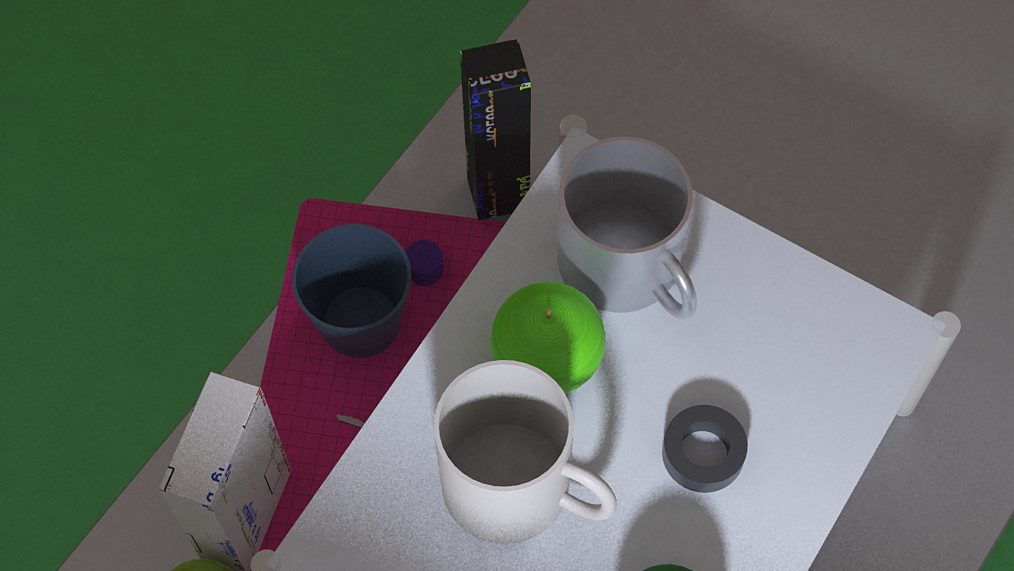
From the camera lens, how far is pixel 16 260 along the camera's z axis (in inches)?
87.30

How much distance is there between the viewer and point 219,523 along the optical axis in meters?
1.15

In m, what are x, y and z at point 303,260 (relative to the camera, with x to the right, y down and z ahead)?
(-0.154, -0.019, 1.291)

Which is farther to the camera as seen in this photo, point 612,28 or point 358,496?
point 612,28

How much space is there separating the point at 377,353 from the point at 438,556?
263 millimetres

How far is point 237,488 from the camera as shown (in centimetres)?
116.5

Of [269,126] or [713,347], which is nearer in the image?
[713,347]

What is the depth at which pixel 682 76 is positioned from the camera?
1449 mm

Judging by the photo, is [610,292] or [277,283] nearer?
[610,292]

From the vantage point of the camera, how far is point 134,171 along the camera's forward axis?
2.27 m

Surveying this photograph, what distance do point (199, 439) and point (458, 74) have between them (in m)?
1.27

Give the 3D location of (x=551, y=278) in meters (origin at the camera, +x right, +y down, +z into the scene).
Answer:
(0.031, -0.005, 1.200)

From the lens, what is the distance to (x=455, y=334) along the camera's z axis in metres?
1.18

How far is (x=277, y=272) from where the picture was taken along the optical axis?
220.7 centimetres

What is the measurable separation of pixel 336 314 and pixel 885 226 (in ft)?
1.48

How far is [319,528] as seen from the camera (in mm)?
1123

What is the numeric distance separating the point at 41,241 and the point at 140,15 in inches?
14.43
